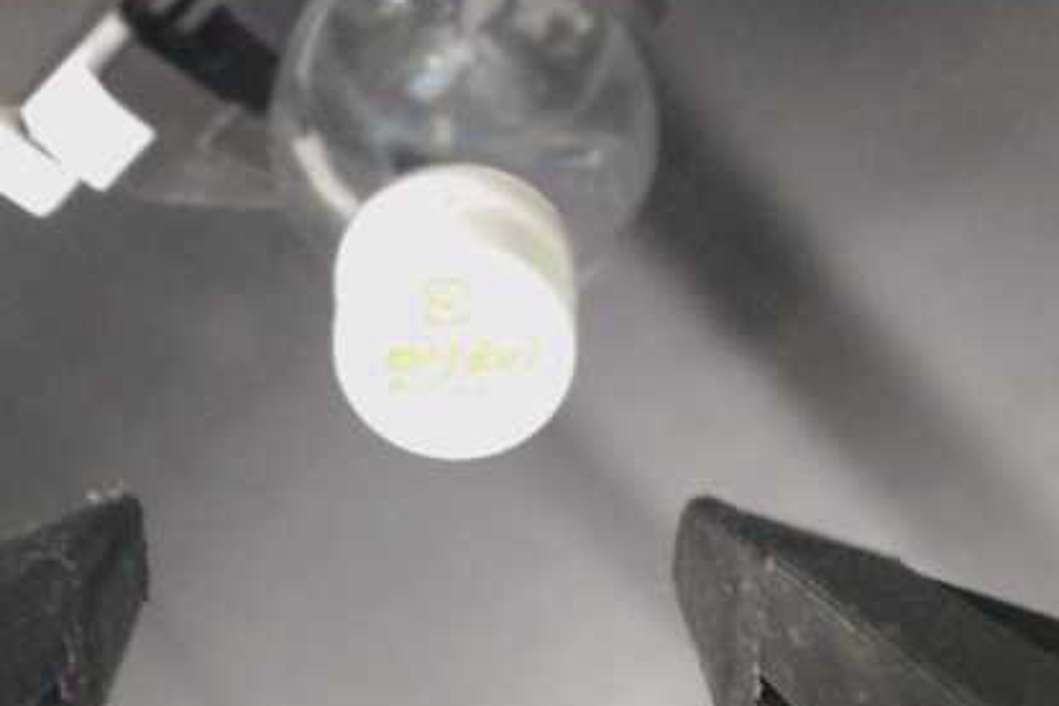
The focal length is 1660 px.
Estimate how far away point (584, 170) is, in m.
0.253
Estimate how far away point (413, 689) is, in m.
0.459
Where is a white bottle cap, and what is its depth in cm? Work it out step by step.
Pixel: (454, 318)
Opposite edges: (455, 164), (455, 459)
Apparent size = 459 - 164 = 295 px
Actual size ≈ 3.6 cm
Depth = focal length · actual size / apparent size = 1660 · 3.6 / 295 = 20.3 cm
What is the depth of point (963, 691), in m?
0.097
